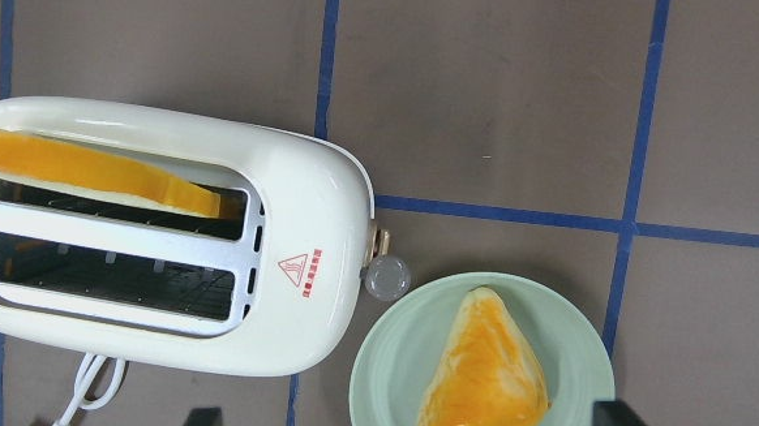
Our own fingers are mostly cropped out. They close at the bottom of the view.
The lateral offset of the toaster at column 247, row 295 from the gripper fingertips is 0.070 metres left.
The fingertips would come level with the toaster after a forward move of 0.148 metres.
